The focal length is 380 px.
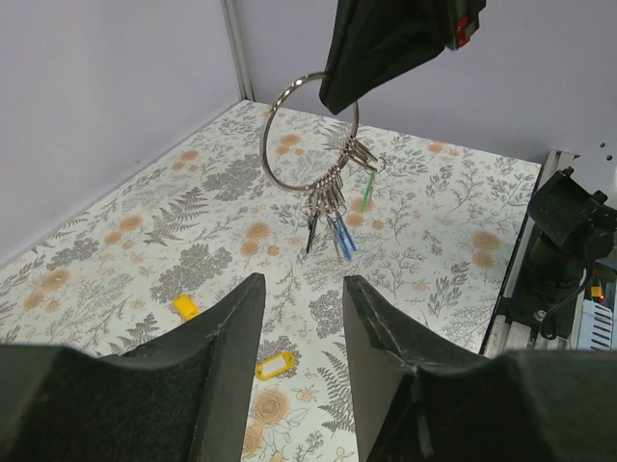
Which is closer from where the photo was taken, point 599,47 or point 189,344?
point 189,344

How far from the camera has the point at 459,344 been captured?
1.482 ft

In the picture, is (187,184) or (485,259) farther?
(187,184)

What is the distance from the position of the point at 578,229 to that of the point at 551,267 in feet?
0.276

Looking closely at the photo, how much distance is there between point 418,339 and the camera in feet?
0.274

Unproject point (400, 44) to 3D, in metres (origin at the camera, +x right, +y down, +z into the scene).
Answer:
(0.055, -0.118, 0.229)

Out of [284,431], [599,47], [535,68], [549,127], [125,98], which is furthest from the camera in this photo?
[125,98]

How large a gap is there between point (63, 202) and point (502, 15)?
84.5 cm

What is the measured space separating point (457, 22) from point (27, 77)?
66.0 centimetres

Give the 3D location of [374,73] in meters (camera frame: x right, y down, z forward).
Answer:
(0.041, -0.105, 0.241)

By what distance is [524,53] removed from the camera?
632 millimetres

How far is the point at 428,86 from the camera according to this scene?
75.4cm

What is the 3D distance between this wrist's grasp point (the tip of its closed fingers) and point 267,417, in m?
0.323

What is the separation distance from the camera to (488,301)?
489 mm

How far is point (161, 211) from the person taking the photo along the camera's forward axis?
2.237ft

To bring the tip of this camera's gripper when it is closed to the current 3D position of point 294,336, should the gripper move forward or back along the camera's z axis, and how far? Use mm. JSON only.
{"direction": "forward", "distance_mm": 331}

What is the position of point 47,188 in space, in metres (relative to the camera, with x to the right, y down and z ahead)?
(-0.472, -0.086, 0.665)

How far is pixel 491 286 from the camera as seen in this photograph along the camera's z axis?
50.6cm

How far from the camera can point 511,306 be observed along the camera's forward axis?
473 millimetres

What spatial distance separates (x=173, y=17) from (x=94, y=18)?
16.8 cm

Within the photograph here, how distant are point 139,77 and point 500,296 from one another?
0.758 metres

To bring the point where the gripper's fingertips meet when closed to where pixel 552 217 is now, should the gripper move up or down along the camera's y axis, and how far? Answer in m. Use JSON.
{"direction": "up", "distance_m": 0.040}

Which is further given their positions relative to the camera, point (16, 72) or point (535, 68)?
point (535, 68)

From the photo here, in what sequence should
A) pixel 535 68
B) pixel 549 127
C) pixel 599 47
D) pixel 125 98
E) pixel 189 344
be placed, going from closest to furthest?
pixel 189 344
pixel 599 47
pixel 535 68
pixel 549 127
pixel 125 98

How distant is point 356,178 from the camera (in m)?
0.698

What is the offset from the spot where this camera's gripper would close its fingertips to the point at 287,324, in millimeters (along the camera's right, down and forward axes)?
(-26, 98, 343)

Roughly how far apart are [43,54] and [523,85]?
0.810m
